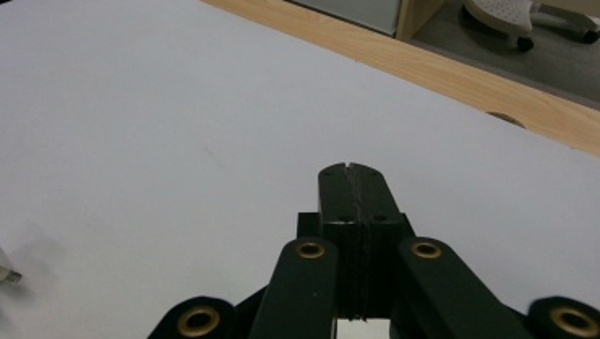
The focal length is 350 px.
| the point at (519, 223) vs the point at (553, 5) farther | point at (553, 5) |
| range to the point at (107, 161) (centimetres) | 26.9 |
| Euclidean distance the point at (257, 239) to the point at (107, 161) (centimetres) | 13.4 |
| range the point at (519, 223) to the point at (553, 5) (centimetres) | 118.1 |
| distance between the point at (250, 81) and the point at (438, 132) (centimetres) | 17.4 |
